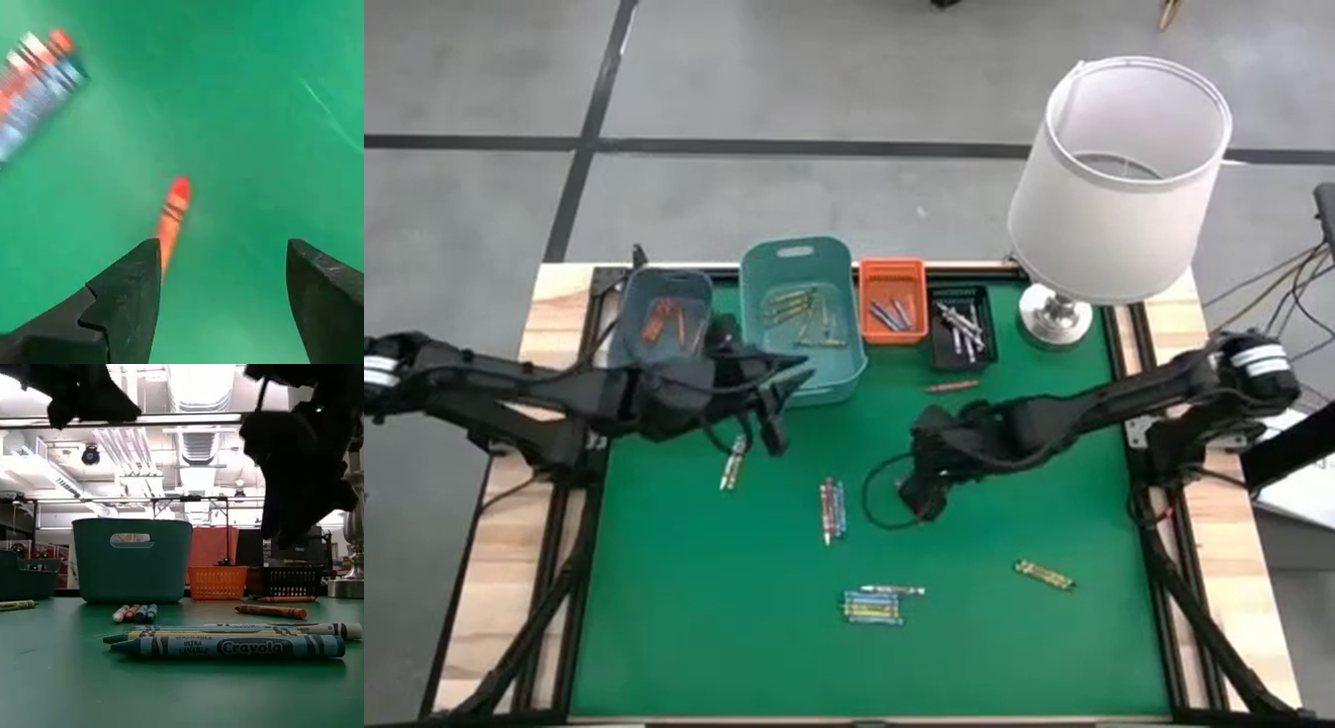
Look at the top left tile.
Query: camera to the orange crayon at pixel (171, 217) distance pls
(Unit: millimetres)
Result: About 184 millimetres.
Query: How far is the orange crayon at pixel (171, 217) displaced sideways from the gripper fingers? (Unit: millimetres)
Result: Left by 24 millimetres.
